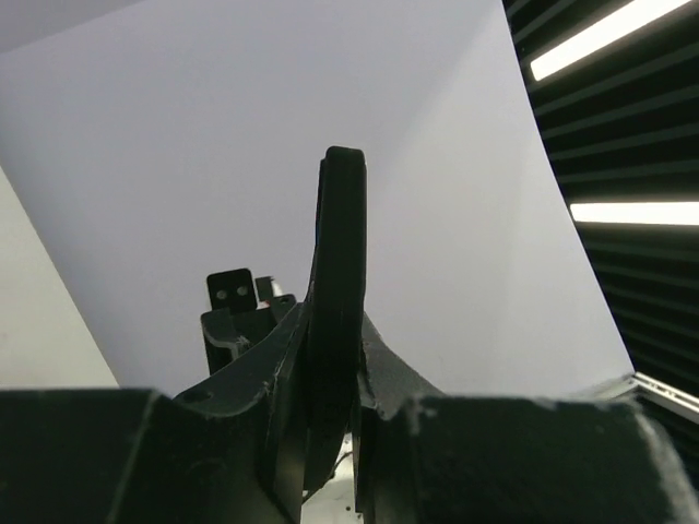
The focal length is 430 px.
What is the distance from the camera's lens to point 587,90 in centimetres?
220.3

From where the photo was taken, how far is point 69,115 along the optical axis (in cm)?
72.6

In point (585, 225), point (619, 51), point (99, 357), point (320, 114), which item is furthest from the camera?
point (585, 225)

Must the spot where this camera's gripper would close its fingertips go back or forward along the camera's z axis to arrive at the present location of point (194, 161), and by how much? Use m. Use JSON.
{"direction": "forward", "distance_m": 0.612}

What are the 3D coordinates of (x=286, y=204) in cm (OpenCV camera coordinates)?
(-11.2, -11.5, 79.5)

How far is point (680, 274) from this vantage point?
2.123 meters

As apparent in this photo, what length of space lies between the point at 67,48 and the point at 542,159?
897 mm

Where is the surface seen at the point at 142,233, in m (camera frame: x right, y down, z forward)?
(-0.365, -0.060, 0.761)

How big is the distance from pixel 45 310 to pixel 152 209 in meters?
0.236

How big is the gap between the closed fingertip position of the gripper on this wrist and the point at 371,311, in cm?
70.3

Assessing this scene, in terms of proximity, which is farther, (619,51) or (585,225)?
(585,225)

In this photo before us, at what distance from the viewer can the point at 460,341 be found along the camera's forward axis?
34.49 inches

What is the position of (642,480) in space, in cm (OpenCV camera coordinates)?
(2.1, 1.5, 3.0)

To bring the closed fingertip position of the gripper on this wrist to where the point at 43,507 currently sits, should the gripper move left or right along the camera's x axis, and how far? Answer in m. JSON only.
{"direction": "left", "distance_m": 0.016}

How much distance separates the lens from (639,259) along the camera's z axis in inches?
92.41

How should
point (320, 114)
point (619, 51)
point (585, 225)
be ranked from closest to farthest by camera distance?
point (320, 114) < point (619, 51) < point (585, 225)

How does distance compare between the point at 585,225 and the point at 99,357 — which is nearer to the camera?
the point at 99,357

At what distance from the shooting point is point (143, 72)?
73.3 cm

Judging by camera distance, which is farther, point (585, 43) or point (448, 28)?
point (585, 43)

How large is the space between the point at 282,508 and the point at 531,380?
3.040 feet

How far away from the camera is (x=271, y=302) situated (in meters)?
0.353

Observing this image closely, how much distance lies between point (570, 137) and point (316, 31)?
7.250 ft

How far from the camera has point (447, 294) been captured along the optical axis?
2.838 ft

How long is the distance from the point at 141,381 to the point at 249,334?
1.838 feet

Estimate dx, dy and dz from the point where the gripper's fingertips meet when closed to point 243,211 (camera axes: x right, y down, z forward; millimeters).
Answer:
(-185, -119, 634)

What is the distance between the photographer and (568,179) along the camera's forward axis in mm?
2645

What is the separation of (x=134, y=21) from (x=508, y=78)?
693mm
